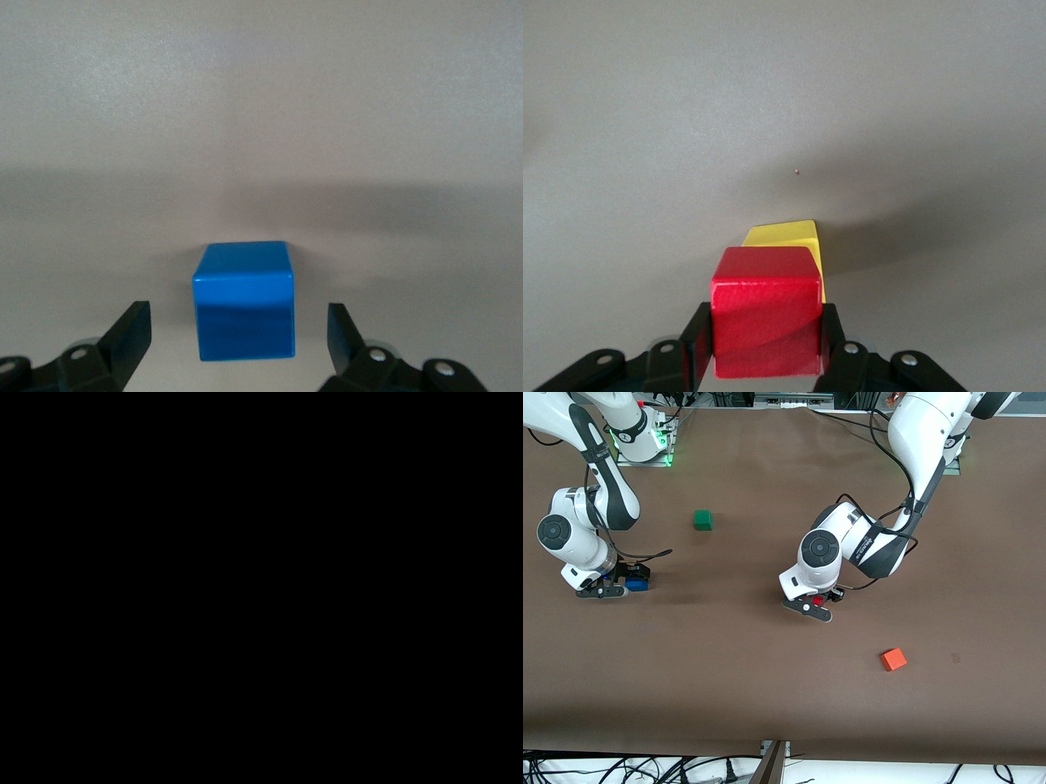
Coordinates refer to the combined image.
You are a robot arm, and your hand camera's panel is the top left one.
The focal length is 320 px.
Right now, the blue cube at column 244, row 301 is 0.3 inches from the gripper tips.
